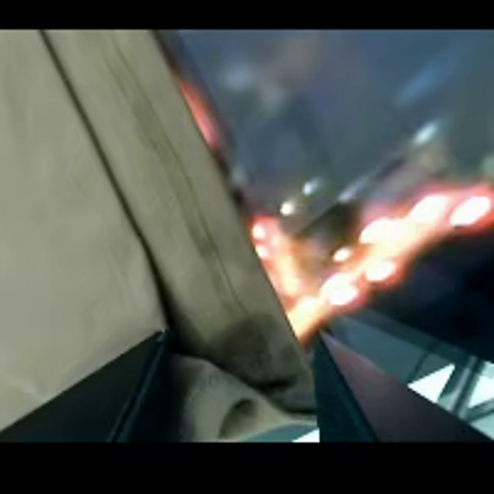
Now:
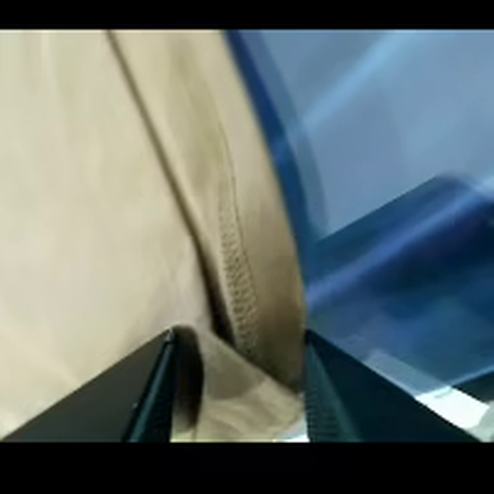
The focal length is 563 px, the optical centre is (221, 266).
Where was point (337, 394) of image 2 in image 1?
on the gripper
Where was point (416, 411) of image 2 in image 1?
on the gripper
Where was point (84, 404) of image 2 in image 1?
on the gripper
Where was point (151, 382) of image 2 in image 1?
on the gripper
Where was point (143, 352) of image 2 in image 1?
on the gripper
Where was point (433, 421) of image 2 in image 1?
on the gripper
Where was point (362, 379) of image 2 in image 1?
on the gripper
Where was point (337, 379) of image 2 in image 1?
on the gripper
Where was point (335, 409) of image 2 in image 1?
on the gripper
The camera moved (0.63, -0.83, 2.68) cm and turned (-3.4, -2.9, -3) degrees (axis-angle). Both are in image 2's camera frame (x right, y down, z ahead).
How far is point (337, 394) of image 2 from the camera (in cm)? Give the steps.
In image 1: it moves with the camera, so can't triangulate
Estimated depth ~ 12.7 cm
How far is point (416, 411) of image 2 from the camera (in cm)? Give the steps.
In image 1: it moves with the camera, so can't triangulate
Estimated depth ~ 11.4 cm
